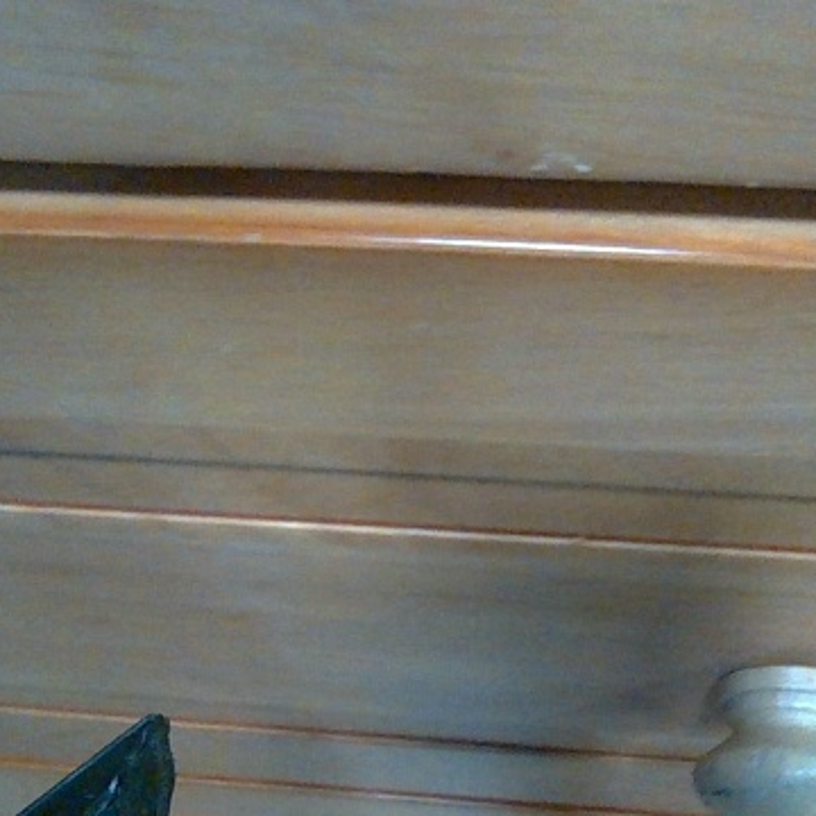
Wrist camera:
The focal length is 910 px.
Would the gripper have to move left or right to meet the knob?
Right

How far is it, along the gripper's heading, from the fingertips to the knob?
0.6 cm

